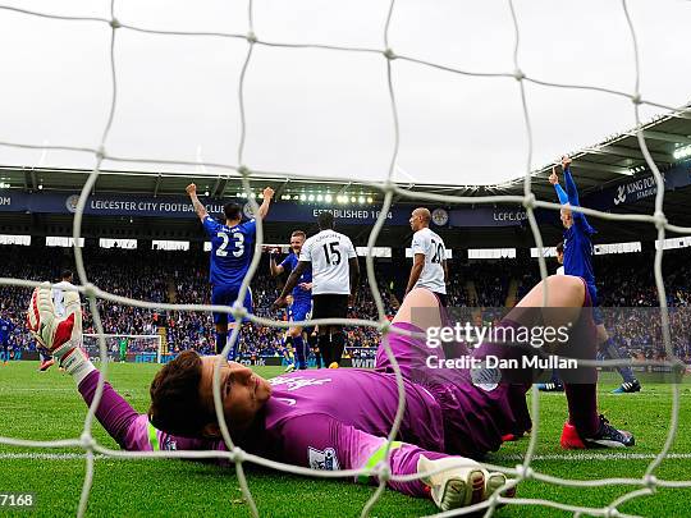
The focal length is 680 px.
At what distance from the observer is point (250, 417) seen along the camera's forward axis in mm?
2023

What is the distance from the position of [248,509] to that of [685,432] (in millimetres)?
3073

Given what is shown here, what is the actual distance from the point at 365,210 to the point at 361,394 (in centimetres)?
1715

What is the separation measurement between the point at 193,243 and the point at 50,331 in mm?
26519

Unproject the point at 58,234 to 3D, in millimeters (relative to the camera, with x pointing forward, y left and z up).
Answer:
(26821, 11374, 963)

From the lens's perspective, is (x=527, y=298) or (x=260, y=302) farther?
(x=260, y=302)

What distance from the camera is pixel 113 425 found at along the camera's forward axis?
2.41m

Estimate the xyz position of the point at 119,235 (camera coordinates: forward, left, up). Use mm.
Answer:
(27089, 9026, 920)

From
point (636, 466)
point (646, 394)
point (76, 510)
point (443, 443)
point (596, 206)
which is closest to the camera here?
point (76, 510)

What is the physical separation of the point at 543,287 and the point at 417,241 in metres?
4.40

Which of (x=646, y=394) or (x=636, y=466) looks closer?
(x=636, y=466)

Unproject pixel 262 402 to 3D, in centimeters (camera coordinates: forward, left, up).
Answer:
(206, 25, -44)

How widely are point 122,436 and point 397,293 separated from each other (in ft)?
79.4

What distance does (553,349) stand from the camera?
2.37 m

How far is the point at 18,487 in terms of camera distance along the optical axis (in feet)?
6.86

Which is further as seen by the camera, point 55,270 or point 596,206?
point 55,270

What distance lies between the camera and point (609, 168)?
16816mm

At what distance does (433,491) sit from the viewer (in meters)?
1.67

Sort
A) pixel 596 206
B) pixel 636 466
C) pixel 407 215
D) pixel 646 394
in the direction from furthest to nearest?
pixel 407 215
pixel 596 206
pixel 646 394
pixel 636 466

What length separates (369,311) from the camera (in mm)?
25164

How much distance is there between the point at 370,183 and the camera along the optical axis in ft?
6.78

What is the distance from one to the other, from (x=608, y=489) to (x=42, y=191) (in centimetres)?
2279

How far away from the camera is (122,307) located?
955 inches
